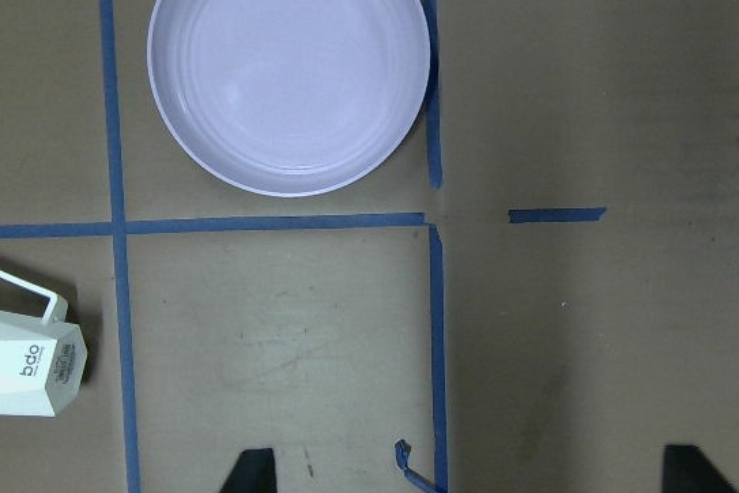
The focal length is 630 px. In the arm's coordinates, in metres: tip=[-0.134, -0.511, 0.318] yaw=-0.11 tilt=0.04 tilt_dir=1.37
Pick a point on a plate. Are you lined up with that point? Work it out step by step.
Plate: at (289, 37)
Going straight down, the gripper lands at: (439, 273)
Offset right in the image ≈ -0.110 m
Offset up in the image ≈ 0.178 m
Image right, in the arm's axes = (cos(yaw), sin(yaw)) = (cos(-0.11), sin(-0.11)) = (0.994, -0.110)
Image up, in the arm's axes = (-sin(yaw), cos(yaw)) = (0.110, 0.994)
Move = offset right × image right + offset up × image up = -0.110 × (0.994, -0.110) + 0.178 × (0.110, 0.994) = (-0.090, 0.189) m
Target = tip + move = (-0.134, -0.511) + (-0.090, 0.189) = (-0.224, -0.322) m
Distance to move = √((-0.090)² + 0.189²) = 0.209 m
Lined up (within 0.02 m)? 0.209 ≥ 0.02, so no
